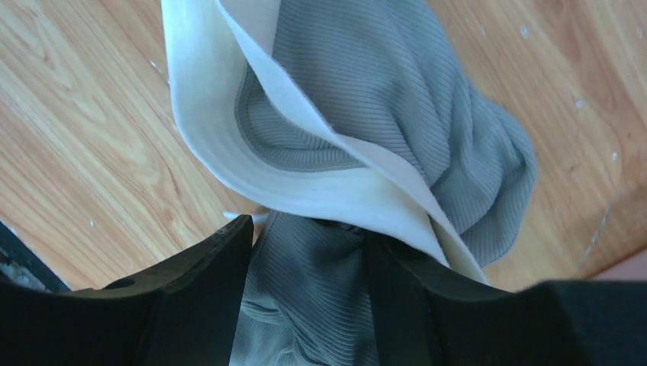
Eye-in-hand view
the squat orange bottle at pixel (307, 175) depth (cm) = Not in frame.
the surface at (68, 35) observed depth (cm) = 14
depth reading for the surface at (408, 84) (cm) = 13
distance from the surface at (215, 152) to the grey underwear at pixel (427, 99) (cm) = 8
